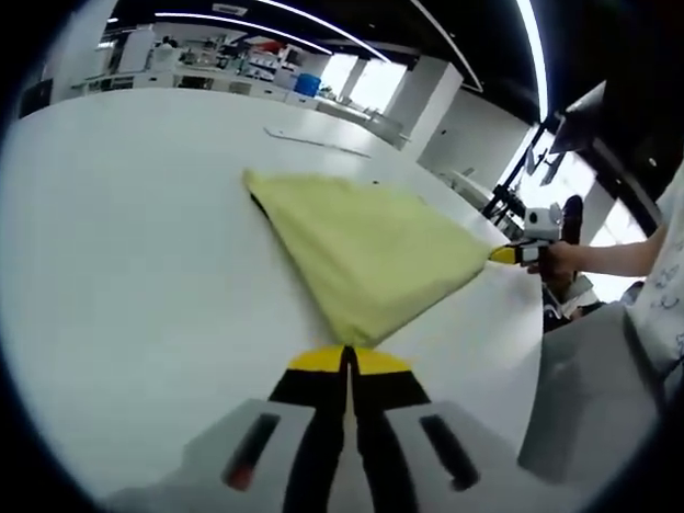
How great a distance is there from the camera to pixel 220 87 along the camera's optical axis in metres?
3.059

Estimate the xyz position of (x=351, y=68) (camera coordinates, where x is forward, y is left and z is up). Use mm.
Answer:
(4862, -221, 5221)

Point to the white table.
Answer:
(120, 235)

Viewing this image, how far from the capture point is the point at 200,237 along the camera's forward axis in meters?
0.148

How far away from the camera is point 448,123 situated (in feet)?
13.701

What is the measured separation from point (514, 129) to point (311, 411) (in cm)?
547.4

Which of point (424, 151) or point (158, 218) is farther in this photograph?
point (424, 151)

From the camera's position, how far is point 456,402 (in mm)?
129

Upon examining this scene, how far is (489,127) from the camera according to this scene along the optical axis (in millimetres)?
3600

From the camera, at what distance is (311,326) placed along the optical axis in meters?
0.137

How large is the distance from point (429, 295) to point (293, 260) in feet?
0.427

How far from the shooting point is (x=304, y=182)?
0.271m

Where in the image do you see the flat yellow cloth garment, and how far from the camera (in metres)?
[372, 250], 0.223 metres

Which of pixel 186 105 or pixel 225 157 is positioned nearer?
pixel 225 157

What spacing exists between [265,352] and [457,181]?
2555 millimetres

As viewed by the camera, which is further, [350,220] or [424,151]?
[424,151]

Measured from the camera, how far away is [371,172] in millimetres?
459

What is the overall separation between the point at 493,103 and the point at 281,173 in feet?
18.129

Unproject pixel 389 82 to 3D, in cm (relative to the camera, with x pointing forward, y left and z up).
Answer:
(435.8, -113.1, 420.5)
